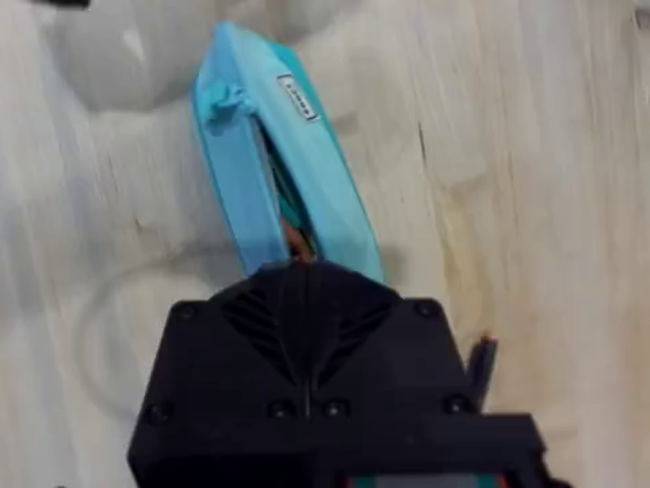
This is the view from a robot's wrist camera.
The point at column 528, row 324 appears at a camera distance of 39.0cm.
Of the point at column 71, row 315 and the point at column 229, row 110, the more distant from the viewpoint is the point at column 71, row 315.
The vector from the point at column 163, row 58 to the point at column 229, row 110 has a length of 11.6cm.
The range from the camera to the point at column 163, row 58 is 33.2cm.
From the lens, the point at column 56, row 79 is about 32.1cm away.
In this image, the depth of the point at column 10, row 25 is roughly 31.5cm.
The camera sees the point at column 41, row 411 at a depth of 33.2cm.
